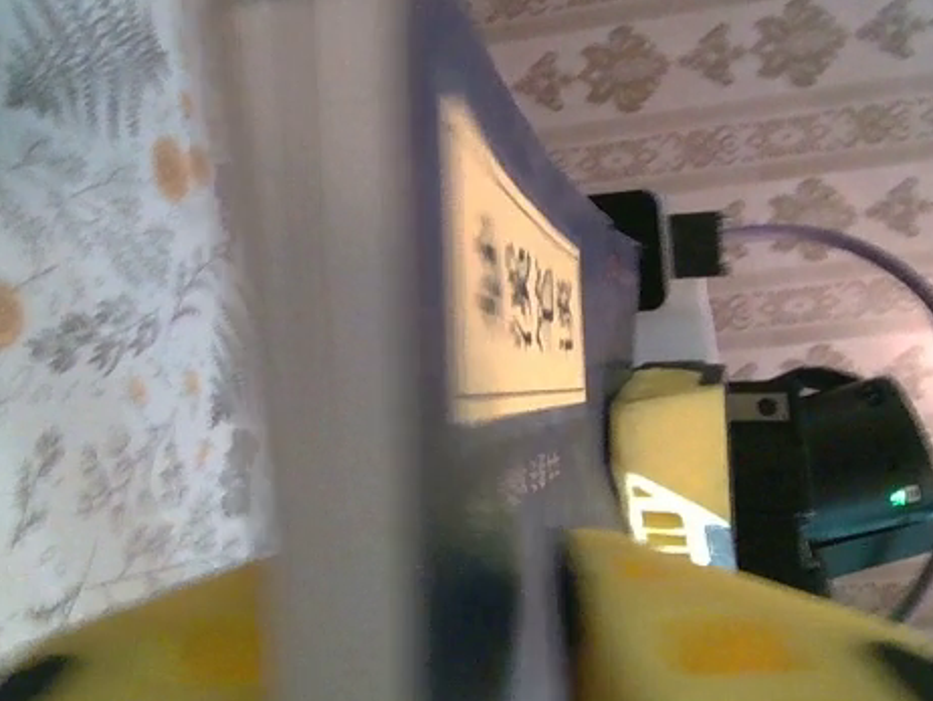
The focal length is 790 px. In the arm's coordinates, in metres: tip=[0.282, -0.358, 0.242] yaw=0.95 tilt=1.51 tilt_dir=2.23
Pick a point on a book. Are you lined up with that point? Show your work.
Book: at (509, 265)
Spot straight below the gripper: (470, 564)
Gap right in the image ≈ -0.017 m (as if seen from straight overhead; perspective puts the point's pixel right of the landing spot)
Gap up in the image ≈ 0.034 m
Image right, in the arm's axes = (cos(yaw), sin(yaw)) = (cos(0.95), sin(0.95)) = (0.582, 0.813)
Image up, in the arm's axes = (-sin(yaw), cos(yaw)) = (-0.813, 0.582)
Move = gap right * image right + gap up * image up = -0.017 * (0.582, 0.813) + 0.034 * (-0.813, 0.582) = (-0.038, 0.006) m
Goal = tip + move = (0.282, -0.358) + (-0.038, 0.006) = (0.244, -0.352) m
Length of the move = sqrt((-0.038)^2 + 0.006^2) = 0.038 m
Lined up (within 0.02 m)? 0.038 >= 0.02, so no
